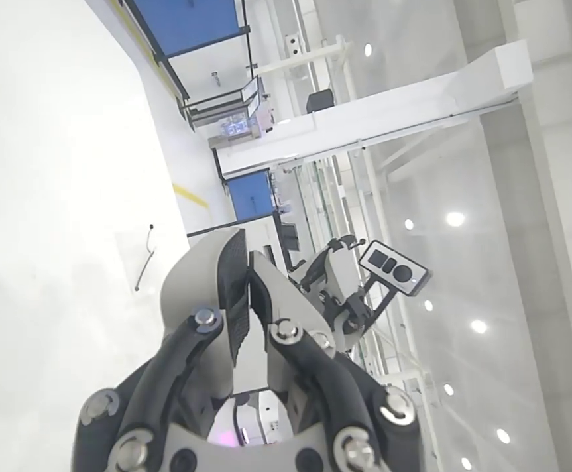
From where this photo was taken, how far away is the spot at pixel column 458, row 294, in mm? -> approx. 4191 millimeters
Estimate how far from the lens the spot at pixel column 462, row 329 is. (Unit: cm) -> approx. 421.1 centimeters
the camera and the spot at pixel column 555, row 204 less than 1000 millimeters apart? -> no
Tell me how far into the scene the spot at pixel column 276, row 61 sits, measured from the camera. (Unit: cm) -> approx. 502.9 centimeters
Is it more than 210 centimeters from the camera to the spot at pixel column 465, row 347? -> yes
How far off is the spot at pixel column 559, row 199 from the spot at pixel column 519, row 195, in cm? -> approx. 62.5 centimeters
